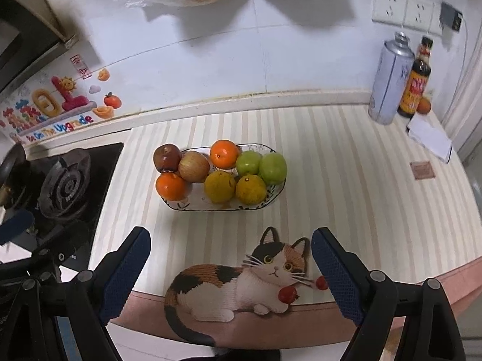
Does the green fruit at (272, 165) measure less than 4 centimeters from side to side? (yes/no)
no
Pick the nearer of the sauce bottle at (413, 92) and the tin can at (397, 57).
tin can
So how far away from us is the green fruit at (272, 165) in this picture? Measure in centimeters. Round it. Leave out the unit.
41
